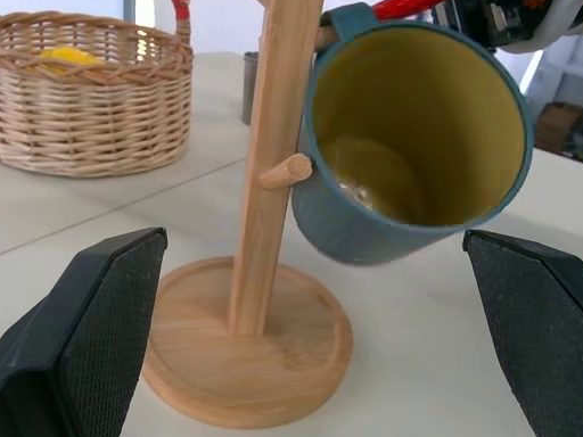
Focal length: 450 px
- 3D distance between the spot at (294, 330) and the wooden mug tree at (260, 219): 81 millimetres
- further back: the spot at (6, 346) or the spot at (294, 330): the spot at (294, 330)
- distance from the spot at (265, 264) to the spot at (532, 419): 159 millimetres
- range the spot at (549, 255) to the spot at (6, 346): 86 millimetres
